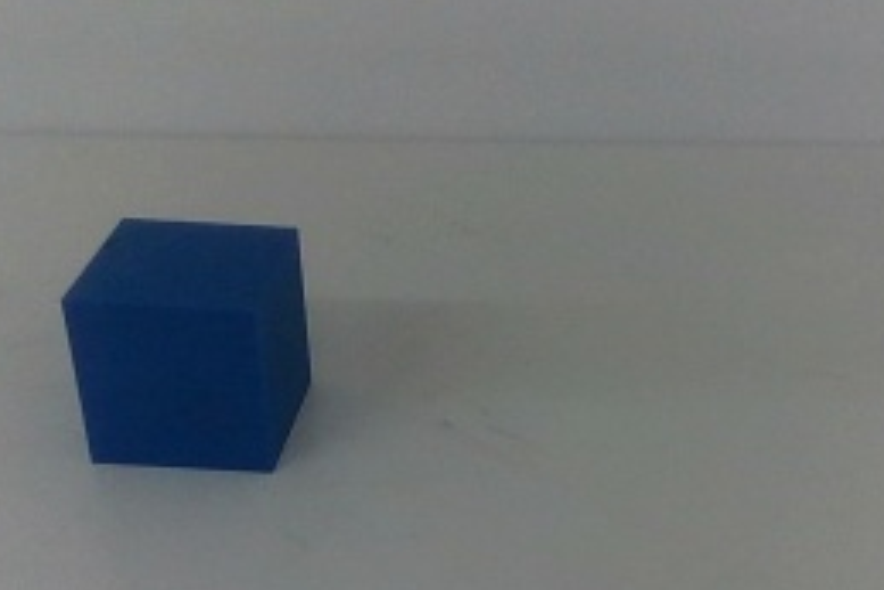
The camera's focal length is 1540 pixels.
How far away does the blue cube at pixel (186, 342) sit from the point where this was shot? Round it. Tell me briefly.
The distance from the camera to the blue cube at pixel (186, 342) is 41 centimetres.

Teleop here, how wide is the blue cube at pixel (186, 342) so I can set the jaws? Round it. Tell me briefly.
Edge to edge, the blue cube at pixel (186, 342) spans 7 centimetres.

